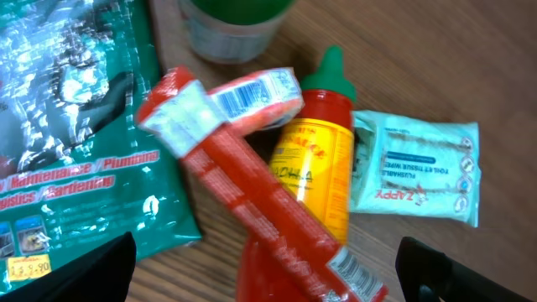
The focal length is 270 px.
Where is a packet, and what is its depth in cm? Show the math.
Location: (416, 172)
Opposite edges: (411, 214), (421, 121)
Size in the image = sqrt((421 - 411)**2 + (214 - 121)**2) = 94 px
Real size ~ 7.0 cm
Depth = focal length * real size / size in the image = 270 * 7.0 / 94 = 20.1 cm
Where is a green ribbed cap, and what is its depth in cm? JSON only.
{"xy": [327, 80], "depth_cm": 17.1}
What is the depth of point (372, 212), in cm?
19.6
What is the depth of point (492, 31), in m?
0.264
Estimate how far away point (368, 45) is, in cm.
22.5
